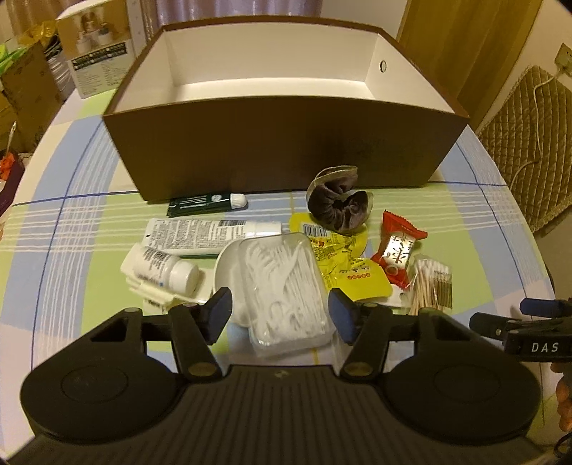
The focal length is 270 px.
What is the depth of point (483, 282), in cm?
24.0
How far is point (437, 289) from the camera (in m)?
0.201
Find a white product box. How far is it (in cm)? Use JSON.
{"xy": [97, 68], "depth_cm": 32.1}
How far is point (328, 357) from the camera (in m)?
0.199
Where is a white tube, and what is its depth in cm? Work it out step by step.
Position in the image: (211, 233)
Endpoints: (211, 256), (212, 219)
Size in the image = √((212 - 211)² + (256 - 219)²) = 37 px
True size ≈ 3.4 cm
Distance from the camera = focal length · true size / size in the image = 270 · 3.4 / 37 = 24.8 cm
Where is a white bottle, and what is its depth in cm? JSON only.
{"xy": [164, 268], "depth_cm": 17.6}
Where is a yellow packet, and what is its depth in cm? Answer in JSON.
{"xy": [343, 265], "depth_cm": 21.5}
